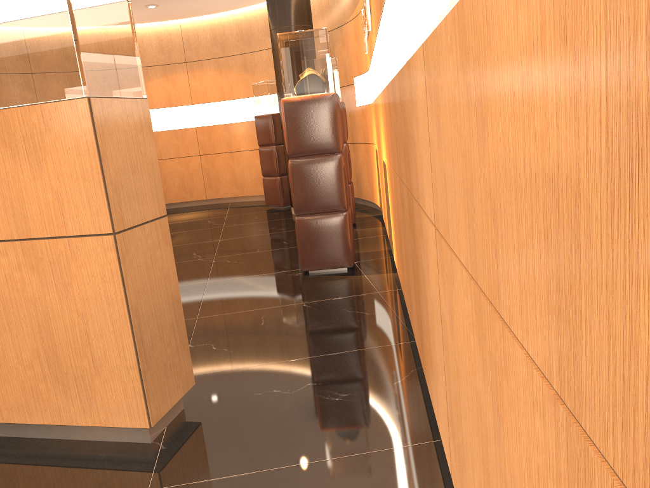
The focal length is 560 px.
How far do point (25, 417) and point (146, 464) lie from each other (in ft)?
2.15

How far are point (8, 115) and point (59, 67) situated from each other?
0.30 metres

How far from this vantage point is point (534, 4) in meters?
0.59

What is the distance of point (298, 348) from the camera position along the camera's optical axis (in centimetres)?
329

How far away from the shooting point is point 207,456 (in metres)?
2.28

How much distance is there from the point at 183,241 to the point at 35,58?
202 inches

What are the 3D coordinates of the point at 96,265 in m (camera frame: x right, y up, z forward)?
(-0.90, -0.09, 2.22)

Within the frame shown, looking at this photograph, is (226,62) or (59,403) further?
(226,62)

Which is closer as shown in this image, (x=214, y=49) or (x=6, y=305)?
(x=6, y=305)

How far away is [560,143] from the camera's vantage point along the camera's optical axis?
552 millimetres

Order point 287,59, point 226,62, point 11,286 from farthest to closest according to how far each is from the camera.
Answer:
1. point 226,62
2. point 287,59
3. point 11,286

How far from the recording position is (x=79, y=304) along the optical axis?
90.0 inches

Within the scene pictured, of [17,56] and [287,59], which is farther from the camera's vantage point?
[287,59]

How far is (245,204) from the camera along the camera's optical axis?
10155mm

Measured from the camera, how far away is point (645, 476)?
435mm

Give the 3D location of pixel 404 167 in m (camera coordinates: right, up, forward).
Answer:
(0.37, 0.35, 2.60)

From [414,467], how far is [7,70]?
2125mm

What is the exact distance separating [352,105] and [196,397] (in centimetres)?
615

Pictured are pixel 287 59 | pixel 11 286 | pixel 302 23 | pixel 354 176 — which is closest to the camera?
pixel 11 286

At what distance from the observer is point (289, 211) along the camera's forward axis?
8.66m

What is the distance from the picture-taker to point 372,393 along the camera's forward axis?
265 centimetres

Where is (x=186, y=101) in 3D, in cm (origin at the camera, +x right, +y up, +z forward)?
(-252, 259, 1029)

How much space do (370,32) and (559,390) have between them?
519cm
